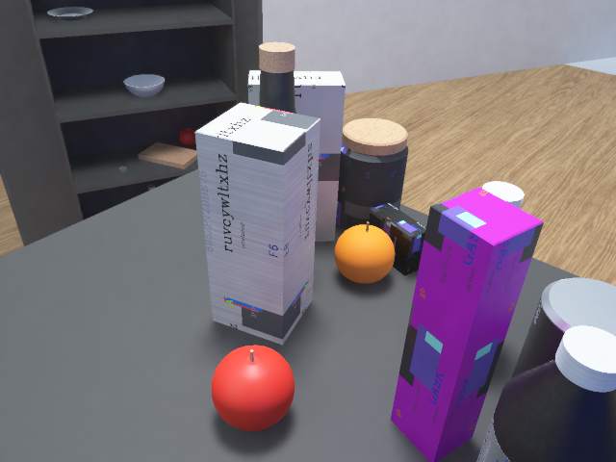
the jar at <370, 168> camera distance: 0.568 meters
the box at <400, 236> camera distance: 0.550 meters
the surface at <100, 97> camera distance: 1.973 meters
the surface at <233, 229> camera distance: 0.429 meters
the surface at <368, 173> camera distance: 0.572 meters
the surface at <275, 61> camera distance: 0.434 meters
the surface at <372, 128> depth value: 0.588 meters
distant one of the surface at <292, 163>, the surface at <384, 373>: The surface at <384, 373>
